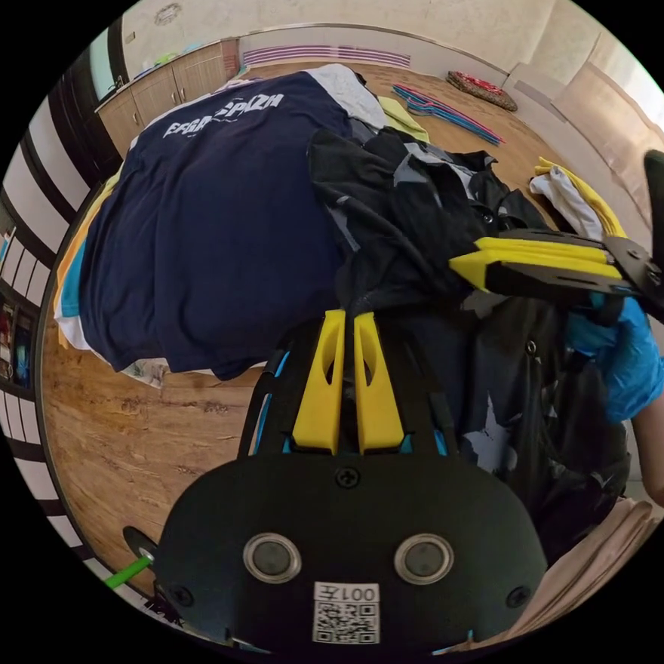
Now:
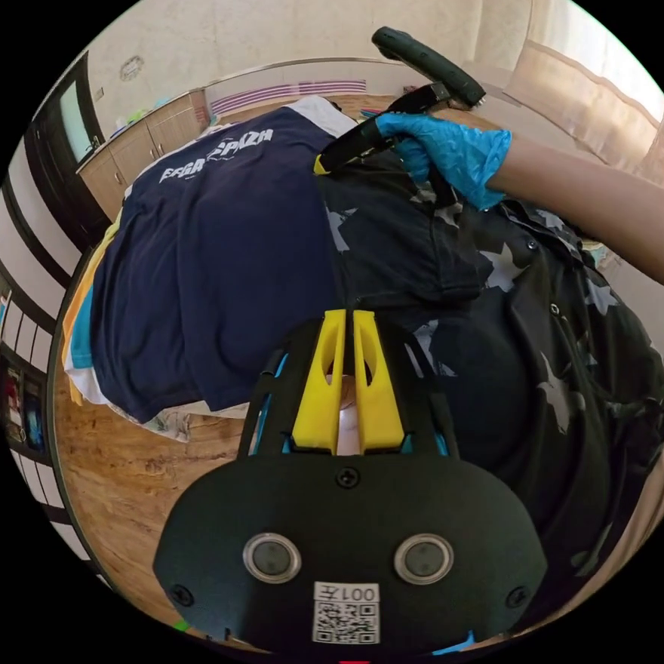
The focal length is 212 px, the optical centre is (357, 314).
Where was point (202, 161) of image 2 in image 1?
[208, 119]
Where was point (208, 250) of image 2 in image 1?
[184, 223]
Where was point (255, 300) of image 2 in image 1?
[217, 280]
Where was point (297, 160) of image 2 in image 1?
[297, 132]
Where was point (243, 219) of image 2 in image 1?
[221, 194]
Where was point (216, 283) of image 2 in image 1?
[186, 257]
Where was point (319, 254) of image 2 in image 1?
[284, 243]
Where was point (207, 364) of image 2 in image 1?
[171, 331]
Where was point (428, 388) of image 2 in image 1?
on the gripper
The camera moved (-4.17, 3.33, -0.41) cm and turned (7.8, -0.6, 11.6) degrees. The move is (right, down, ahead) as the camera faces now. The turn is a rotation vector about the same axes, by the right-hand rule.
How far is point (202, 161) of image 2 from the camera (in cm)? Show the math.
Match in image 1: (208, 119)
Lens distortion: too large to triangulate
Estimated depth ≈ 30.9 cm
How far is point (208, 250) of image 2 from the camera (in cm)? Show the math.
Match in image 1: (184, 223)
Lens distortion: too large to triangulate
Estimated depth ≈ 19.0 cm
